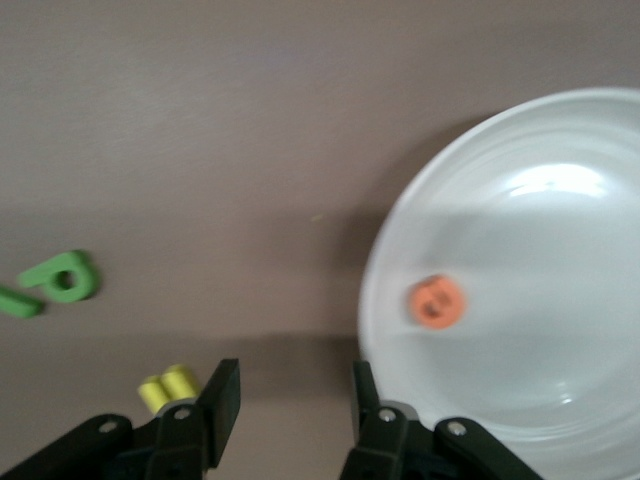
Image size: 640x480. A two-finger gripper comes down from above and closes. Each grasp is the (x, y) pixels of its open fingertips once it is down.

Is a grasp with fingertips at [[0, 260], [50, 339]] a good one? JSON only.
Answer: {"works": false, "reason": "slips"}

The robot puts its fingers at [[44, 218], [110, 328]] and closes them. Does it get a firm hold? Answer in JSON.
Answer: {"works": true}

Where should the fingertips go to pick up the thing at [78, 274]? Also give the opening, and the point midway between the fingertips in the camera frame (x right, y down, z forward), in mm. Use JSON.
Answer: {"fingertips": [[38, 240], [89, 320]], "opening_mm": 48, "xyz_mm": [-133, 21, 198]}

